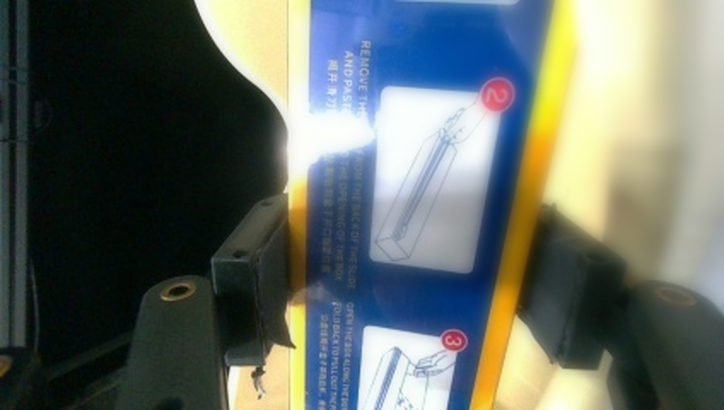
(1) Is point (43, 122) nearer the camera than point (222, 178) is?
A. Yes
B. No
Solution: A. Yes
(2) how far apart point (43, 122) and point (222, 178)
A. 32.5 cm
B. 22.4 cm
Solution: A. 32.5 cm
